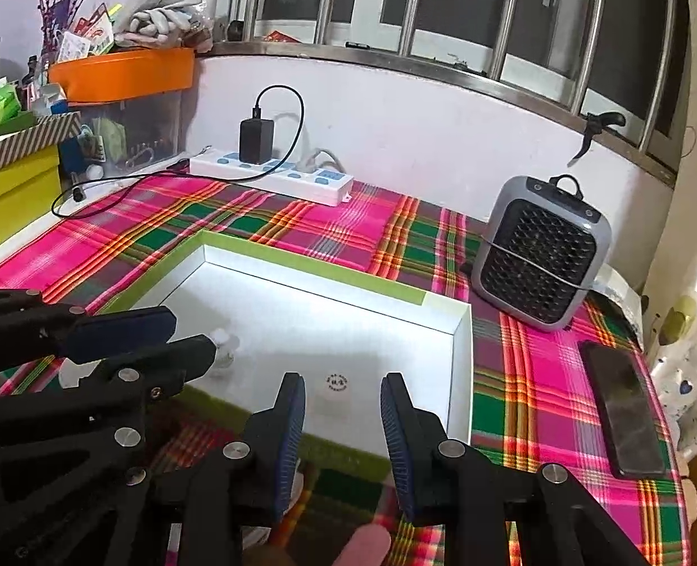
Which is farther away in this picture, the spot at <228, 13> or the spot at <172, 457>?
That would be the spot at <228, 13>.
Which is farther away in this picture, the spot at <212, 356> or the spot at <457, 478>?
That would be the spot at <212, 356>.
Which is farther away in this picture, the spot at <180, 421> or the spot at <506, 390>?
That would be the spot at <506, 390>.
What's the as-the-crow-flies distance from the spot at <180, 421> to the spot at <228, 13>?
About 28.7 inches.
